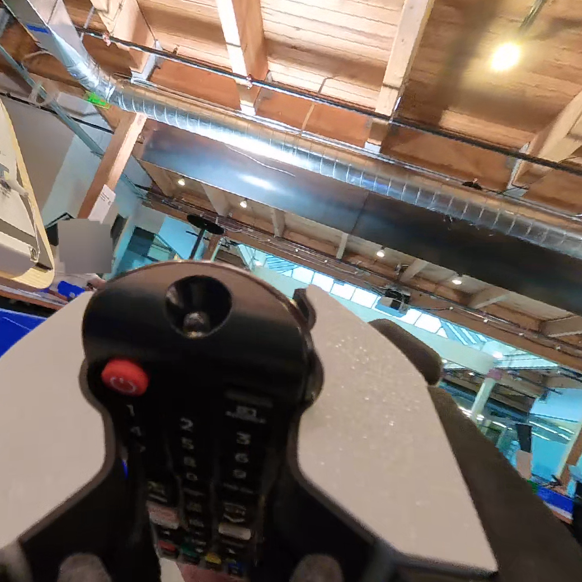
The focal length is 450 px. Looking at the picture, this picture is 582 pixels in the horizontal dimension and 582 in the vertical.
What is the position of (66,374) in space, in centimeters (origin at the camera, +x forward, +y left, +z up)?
(8.3, 4.6, -1.7)

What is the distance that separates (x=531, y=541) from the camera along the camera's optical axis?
68 millimetres

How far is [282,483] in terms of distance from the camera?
7.6 centimetres

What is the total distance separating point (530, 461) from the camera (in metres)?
4.642

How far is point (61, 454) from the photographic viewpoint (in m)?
0.066

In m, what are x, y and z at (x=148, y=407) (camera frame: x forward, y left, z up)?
(0.090, 0.031, -0.025)

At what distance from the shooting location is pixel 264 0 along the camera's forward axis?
12.294 feet

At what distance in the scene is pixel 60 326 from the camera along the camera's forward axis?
97mm

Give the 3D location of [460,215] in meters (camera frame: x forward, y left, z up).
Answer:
(4.187, -1.320, 0.589)

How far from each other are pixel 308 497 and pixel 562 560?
3.3 cm

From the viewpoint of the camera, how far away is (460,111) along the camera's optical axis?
4.238 metres

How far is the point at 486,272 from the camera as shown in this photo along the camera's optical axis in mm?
4658

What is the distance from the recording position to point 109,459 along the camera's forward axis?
67mm
